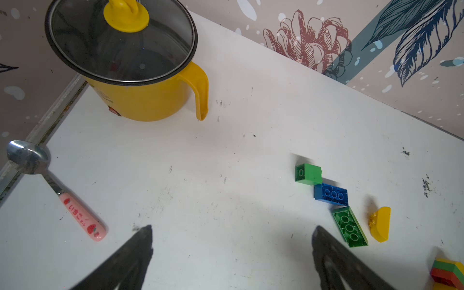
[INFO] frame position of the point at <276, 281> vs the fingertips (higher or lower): lower
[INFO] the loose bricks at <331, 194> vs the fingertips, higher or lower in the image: higher
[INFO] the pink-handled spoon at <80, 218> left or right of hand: left
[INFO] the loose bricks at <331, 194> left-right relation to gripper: right
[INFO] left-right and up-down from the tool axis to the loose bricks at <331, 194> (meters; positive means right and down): (0.204, 0.150)
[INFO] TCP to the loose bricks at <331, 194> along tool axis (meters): 0.185
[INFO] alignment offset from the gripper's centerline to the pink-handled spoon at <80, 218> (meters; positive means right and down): (-0.206, 0.101)
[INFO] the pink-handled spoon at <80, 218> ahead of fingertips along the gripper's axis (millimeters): 93
